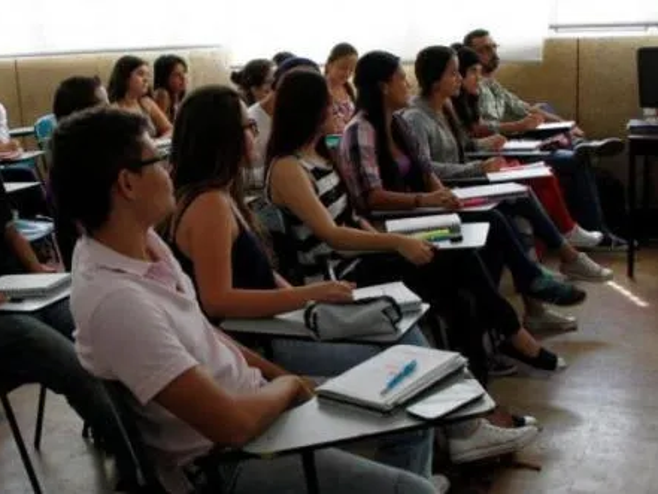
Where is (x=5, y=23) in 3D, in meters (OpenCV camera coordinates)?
(-2.51, -1.74, 7.47)

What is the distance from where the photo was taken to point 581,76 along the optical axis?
599cm

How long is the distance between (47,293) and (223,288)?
0.52 meters

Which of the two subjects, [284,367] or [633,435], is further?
[633,435]

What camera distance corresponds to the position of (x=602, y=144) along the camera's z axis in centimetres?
531

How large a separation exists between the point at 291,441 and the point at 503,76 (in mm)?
4888

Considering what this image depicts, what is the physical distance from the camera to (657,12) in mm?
5786

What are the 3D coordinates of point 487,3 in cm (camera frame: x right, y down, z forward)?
(96, -149, 605)

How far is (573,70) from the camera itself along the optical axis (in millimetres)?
5988

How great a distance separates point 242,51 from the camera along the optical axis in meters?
6.79

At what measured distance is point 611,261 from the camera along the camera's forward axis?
5.19 metres

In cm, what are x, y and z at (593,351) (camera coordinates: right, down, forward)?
(102, 40, 385)

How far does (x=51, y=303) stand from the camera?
234 centimetres

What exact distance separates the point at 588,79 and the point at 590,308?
207 centimetres

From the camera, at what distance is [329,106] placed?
2964 millimetres

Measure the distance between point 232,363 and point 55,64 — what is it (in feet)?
19.8

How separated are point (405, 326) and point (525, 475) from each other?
903 millimetres

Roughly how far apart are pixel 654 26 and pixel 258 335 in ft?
14.6

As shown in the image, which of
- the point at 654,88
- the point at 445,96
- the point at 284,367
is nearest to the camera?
the point at 284,367

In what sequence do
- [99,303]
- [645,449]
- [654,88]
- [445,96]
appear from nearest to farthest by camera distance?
[99,303], [645,449], [445,96], [654,88]

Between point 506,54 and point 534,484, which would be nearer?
point 534,484

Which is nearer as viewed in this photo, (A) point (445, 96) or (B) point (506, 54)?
(A) point (445, 96)

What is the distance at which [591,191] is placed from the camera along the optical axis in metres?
5.33
